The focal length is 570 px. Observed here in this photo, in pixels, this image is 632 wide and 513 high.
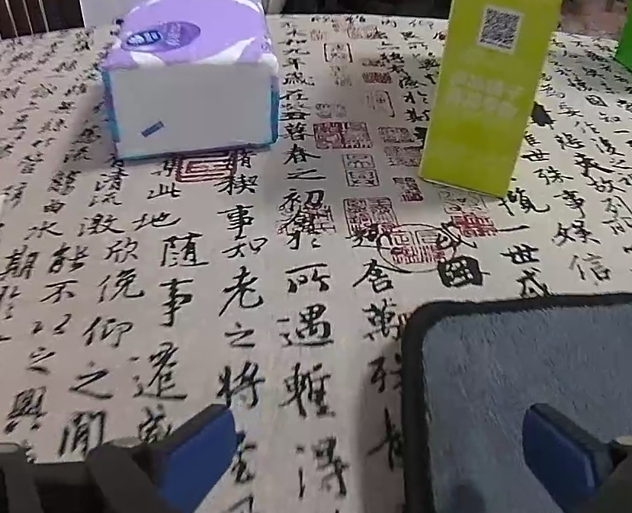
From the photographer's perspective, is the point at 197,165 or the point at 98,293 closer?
the point at 98,293

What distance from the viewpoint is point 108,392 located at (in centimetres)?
20.9

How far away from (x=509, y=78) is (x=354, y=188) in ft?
0.338

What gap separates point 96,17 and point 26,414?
129.3 cm

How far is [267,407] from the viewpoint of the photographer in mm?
206

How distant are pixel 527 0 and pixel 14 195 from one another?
30.0cm

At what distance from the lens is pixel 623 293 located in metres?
0.237

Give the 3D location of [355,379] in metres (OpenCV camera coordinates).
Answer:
(0.015, 0.047, 0.216)

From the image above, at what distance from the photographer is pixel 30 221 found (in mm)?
290

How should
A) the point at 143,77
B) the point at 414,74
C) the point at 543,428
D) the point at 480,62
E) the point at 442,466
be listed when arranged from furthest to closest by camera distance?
the point at 414,74 → the point at 143,77 → the point at 480,62 → the point at 442,466 → the point at 543,428

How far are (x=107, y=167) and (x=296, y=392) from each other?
198 mm

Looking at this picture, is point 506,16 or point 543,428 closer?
point 543,428

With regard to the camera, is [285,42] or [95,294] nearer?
[95,294]

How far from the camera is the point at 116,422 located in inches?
7.83

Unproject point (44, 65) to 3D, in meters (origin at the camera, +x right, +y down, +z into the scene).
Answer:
(-0.254, -0.175, 0.465)

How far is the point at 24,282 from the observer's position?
0.834 ft

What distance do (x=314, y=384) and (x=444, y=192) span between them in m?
0.148

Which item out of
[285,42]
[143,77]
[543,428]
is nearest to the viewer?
[543,428]

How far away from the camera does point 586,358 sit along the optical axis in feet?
0.678

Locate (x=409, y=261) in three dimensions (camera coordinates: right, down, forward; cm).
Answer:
(4.4, 0.2, 26.8)

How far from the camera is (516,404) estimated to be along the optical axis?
189 mm

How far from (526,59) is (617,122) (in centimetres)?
19.6

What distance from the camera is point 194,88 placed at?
0.304m
